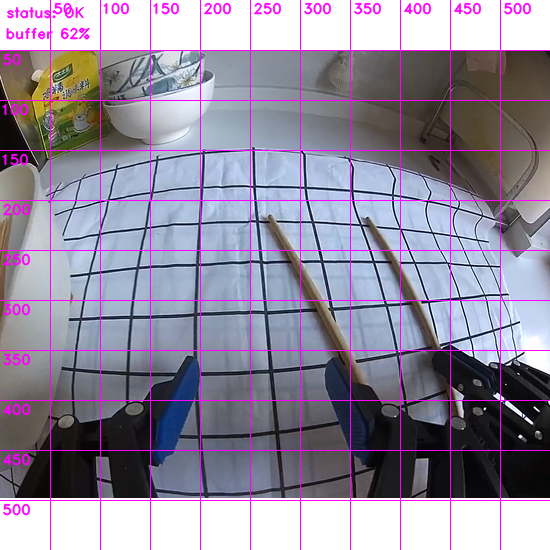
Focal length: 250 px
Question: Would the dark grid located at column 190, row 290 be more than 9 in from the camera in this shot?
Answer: no

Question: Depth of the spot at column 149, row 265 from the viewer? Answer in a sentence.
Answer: The spot at column 149, row 265 is at a depth of 6.7 in.

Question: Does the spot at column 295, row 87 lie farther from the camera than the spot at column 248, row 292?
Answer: yes

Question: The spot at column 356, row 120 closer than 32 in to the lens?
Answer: yes

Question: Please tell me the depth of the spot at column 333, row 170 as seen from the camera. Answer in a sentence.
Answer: The camera is separated from the spot at column 333, row 170 by 8.6 in.

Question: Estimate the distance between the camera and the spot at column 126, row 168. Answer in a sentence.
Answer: In this image, the depth of the spot at column 126, row 168 is roughly 8.0 in.

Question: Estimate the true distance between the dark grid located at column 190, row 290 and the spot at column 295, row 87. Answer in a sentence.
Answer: The real-world distance between the dark grid located at column 190, row 290 and the spot at column 295, row 87 is approximately 13.3 in.

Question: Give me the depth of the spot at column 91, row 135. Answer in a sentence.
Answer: Relative to the camera, the spot at column 91, row 135 sits at a depth of 10.0 in.

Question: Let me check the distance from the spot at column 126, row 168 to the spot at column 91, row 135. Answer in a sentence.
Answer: The distance separating the spot at column 126, row 168 and the spot at column 91, row 135 is roughly 6.9 in.

